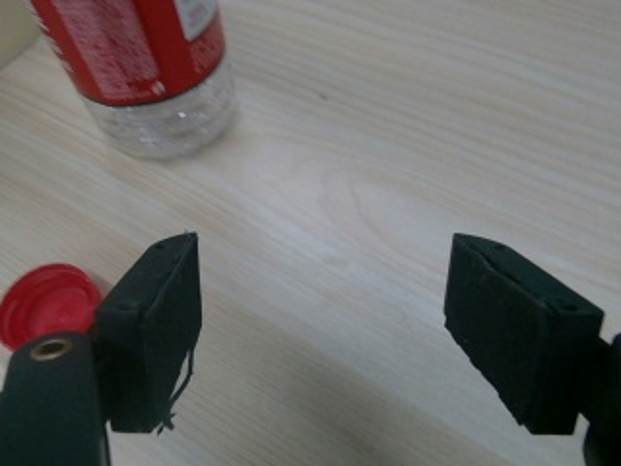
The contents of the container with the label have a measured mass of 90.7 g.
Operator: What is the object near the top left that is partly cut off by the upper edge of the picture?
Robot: A clear bottle with a red label
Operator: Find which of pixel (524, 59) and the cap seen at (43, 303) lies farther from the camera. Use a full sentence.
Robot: Out of pixel (524, 59) and the cap seen at (43, 303), the one further from the camera is pixel (524, 59).
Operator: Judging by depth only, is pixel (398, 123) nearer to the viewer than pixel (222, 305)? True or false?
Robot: False
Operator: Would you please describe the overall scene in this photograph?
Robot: The photograph shows a pale wood-grained surface viewed from just behind a pair of black gripper fingers. A clear bottle with a red label stands towards the upper left, and a red cap lies on the surface at the left. Most of the remaining surface is empty.
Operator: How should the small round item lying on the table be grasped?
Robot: It should be gripped gently by its outer rim, with the fingers kept close to the tabletop.
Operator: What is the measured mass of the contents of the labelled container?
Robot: 90.7 g
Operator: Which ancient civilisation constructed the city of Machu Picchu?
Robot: Machu Picchu was constructed by the Inca civilisation in the fifteenth century.
